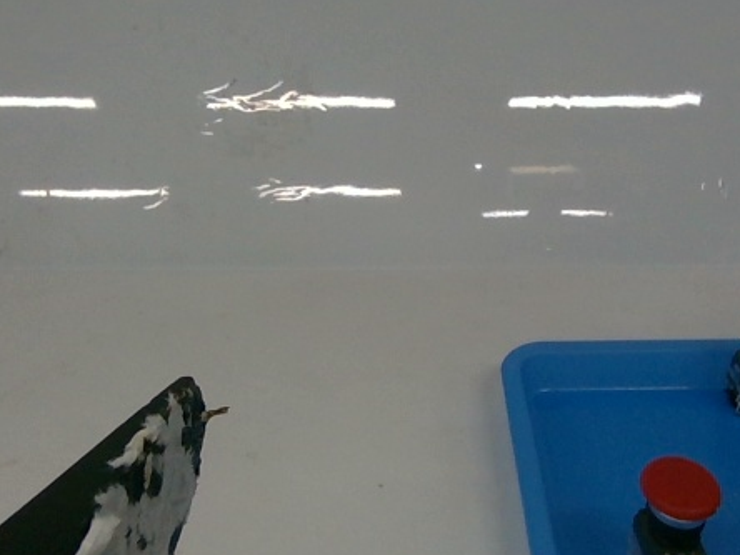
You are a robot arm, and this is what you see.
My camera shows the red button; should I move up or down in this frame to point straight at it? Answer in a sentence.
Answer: To point right at the red button, the image-frame shift for the gripper is down.
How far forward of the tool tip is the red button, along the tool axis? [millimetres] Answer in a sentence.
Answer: The fingertips would draw level with the red button after a forward move of 145 millimeters.
